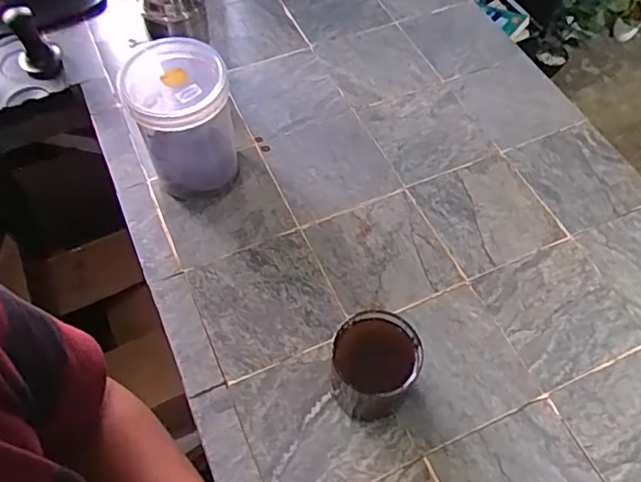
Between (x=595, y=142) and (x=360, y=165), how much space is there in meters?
0.339

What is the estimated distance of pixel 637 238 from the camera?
0.723 m

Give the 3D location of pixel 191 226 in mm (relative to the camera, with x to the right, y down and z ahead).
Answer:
(-162, -19, 720)

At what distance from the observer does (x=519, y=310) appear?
0.659m

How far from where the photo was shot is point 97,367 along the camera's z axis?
1.390 ft

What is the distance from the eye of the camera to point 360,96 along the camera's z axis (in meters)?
0.851

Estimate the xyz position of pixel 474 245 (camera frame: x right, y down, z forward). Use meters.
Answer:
(0.189, 0.006, 0.708)

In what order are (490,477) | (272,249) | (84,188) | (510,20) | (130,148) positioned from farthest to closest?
(510,20)
(84,188)
(130,148)
(272,249)
(490,477)

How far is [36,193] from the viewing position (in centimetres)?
115.3

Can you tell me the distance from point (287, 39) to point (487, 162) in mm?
369

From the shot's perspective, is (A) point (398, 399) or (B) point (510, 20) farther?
(B) point (510, 20)

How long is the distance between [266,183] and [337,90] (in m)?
0.204

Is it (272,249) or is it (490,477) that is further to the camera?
(272,249)

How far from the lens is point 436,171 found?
0.773 meters

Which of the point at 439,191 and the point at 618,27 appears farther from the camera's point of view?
the point at 618,27

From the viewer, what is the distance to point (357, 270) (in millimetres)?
683

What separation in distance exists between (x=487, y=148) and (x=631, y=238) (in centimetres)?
21.4

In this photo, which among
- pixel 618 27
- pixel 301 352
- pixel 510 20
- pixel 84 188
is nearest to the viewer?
pixel 301 352

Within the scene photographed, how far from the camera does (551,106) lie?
0.838 m

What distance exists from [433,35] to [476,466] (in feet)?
2.175

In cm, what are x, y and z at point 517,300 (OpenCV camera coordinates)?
(22.8, 6.9, 66.6)

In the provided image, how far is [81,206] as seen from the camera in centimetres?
119.0

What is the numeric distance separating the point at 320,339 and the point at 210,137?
290 millimetres
